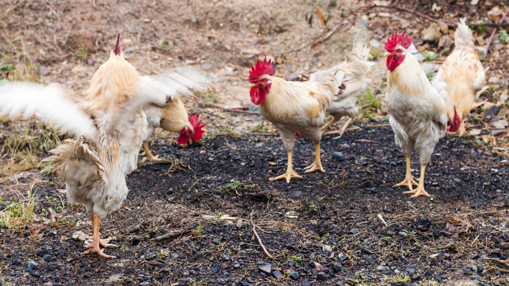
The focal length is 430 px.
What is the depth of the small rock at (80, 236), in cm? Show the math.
Endpoints: (73, 232), (88, 238)
Real span ≈ 15.5 cm
Span in the image = √((88 - 73)² + (238 - 232)²) = 16 px
Depth = focal length × real span / span in the image = 430 × 15.5 / 16 = 416.6 cm
